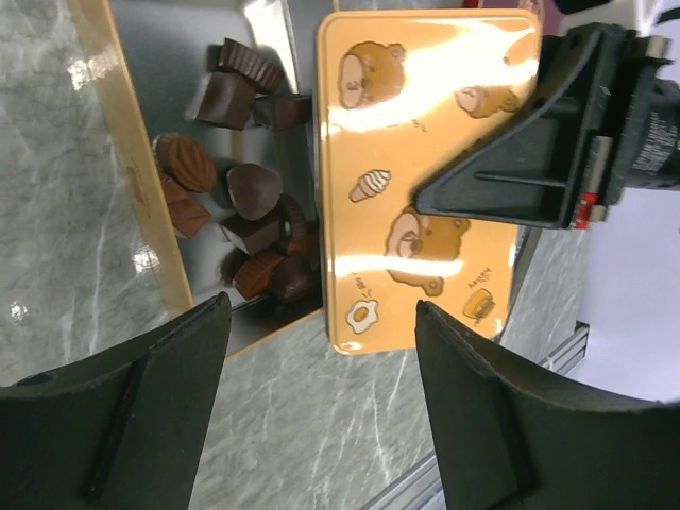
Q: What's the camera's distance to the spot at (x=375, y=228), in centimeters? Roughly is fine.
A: 24 cm
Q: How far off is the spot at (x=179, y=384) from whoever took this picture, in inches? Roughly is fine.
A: 4 in
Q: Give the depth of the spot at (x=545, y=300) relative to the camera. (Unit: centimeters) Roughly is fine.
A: 63 cm
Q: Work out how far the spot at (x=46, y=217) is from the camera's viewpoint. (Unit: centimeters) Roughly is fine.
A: 20 cm
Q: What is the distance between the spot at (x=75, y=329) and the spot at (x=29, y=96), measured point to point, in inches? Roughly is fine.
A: 5 in
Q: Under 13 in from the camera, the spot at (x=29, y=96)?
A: Yes
